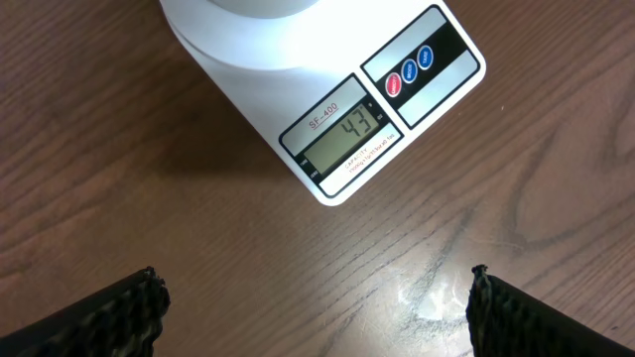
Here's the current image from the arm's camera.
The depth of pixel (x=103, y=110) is 23.1 centimeters.
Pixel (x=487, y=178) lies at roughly 23.8 centimeters from the camera.
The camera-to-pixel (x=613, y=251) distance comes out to 24.2 centimeters.
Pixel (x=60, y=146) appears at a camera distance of 23.0 centimeters.
